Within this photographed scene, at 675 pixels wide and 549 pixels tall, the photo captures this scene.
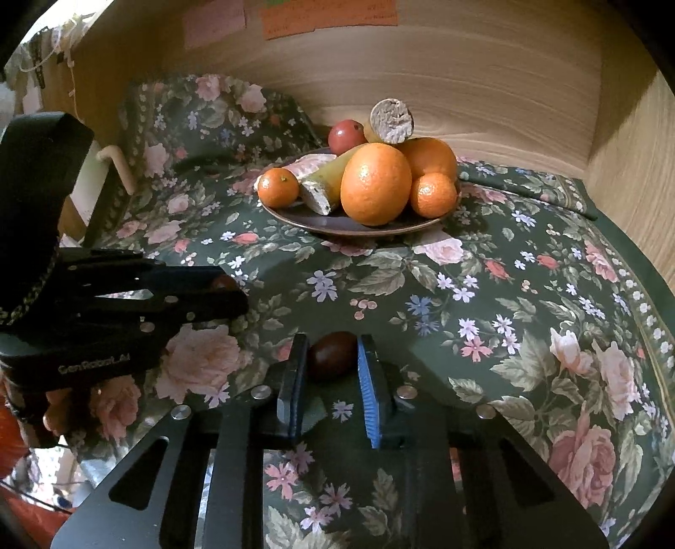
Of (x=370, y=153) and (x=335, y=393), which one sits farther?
(x=370, y=153)

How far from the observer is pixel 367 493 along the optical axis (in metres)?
0.07

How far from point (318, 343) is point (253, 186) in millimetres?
237

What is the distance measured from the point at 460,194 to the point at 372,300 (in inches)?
5.21

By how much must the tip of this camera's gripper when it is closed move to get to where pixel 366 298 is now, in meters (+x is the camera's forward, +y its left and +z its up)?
(0.022, -0.020, 0.025)

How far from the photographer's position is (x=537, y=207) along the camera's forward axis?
21.5 centimetres

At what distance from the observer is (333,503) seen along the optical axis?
0.240ft

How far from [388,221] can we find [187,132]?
1.036ft

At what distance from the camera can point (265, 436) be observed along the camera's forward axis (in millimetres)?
63

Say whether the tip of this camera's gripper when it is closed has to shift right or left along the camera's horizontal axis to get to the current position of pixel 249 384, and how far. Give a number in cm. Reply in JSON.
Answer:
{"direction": "left", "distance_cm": 4.0}

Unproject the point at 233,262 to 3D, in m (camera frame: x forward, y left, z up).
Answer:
(0.187, 0.073, 0.012)

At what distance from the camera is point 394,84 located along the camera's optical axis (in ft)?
0.93

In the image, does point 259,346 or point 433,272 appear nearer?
point 259,346

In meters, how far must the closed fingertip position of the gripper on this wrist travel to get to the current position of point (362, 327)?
0.02

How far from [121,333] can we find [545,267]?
0.893ft

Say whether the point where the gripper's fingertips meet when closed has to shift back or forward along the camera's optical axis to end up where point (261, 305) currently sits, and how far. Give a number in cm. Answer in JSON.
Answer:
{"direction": "forward", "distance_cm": 2.6}

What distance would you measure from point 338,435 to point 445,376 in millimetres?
57

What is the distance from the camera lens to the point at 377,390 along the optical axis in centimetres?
7.8

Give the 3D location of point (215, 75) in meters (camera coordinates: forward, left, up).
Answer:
(0.251, 0.159, 0.282)

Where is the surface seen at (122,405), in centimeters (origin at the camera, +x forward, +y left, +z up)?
(10.3, 12.2, -7.4)

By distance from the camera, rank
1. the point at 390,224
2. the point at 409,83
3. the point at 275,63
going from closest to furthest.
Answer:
the point at 390,224 → the point at 409,83 → the point at 275,63

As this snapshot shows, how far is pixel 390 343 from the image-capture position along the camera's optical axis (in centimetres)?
12.9

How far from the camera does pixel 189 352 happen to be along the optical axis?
13.0 centimetres

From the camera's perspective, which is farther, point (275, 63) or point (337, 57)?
point (275, 63)

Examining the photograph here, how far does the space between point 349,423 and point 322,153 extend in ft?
0.93

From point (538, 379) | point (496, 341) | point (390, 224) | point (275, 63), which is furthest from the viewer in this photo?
point (275, 63)

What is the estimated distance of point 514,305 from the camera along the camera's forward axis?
133 mm
